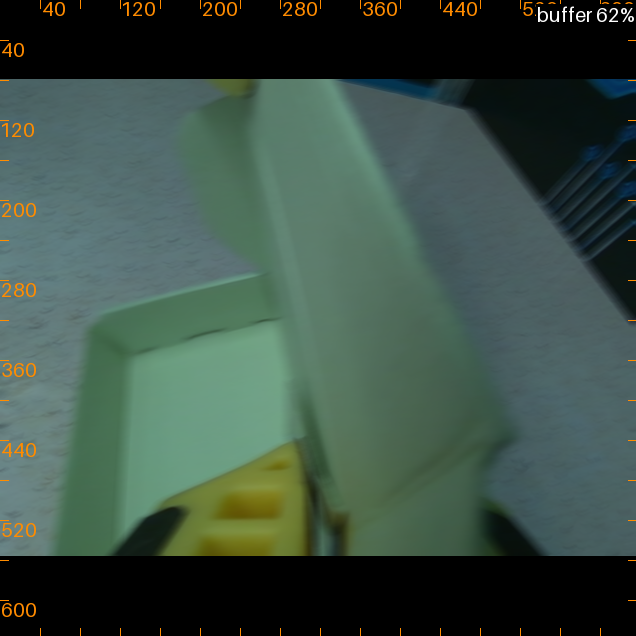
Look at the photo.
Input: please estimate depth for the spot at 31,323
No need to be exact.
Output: About 10 inches.
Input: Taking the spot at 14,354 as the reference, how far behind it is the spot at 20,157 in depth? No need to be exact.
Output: About 4 inches.
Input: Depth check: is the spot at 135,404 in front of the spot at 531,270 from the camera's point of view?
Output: Yes.
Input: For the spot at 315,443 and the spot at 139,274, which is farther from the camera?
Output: The spot at 139,274.
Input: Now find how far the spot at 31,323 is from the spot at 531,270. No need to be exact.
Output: About 19 inches.
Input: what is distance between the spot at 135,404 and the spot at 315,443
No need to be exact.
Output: About 7 inches.
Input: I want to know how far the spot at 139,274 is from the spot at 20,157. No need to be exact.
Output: About 6 inches.
